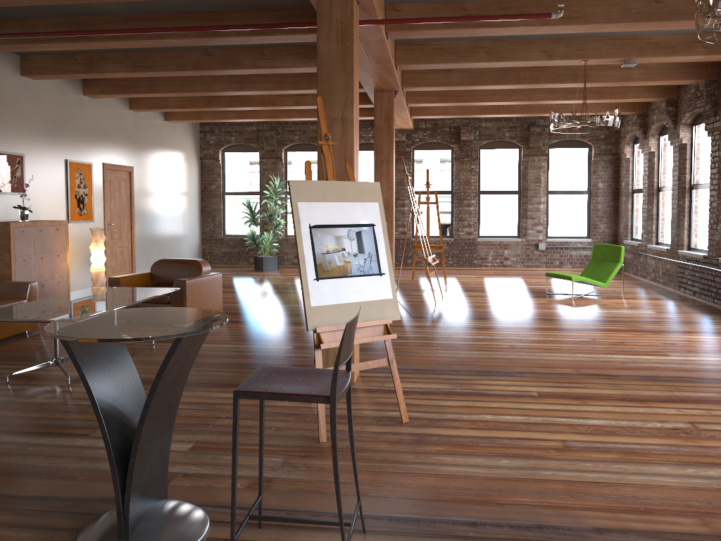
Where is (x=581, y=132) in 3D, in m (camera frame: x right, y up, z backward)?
(2.78, 1.38, -7.85)

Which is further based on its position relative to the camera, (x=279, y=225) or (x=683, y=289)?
(x=279, y=225)

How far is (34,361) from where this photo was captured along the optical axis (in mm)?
5658

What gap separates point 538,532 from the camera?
105 inches

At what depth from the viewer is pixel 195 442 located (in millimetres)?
3708

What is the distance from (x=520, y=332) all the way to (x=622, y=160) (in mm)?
7730

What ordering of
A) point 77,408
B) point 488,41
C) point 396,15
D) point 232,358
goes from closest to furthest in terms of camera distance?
point 77,408 < point 232,358 < point 396,15 < point 488,41

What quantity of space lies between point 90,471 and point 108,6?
15.5 ft

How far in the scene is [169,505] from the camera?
2.73 m

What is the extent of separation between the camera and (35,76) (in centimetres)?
828

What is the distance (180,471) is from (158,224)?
9658mm

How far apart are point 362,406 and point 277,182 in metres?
9.67

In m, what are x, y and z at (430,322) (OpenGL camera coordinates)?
(0.85, -0.97, -7.53)

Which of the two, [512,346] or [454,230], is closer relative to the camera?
[512,346]

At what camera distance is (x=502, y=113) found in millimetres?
11778

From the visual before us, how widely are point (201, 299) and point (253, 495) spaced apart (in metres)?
4.62

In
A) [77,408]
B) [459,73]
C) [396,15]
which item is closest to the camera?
[77,408]

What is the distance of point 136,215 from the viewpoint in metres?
11.5

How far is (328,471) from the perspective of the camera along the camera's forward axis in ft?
10.8

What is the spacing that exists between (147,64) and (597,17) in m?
5.41

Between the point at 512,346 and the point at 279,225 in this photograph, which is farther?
the point at 279,225

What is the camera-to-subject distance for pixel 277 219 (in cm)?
1368

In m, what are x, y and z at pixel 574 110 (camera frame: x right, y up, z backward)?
(2.45, 1.50, -7.15)
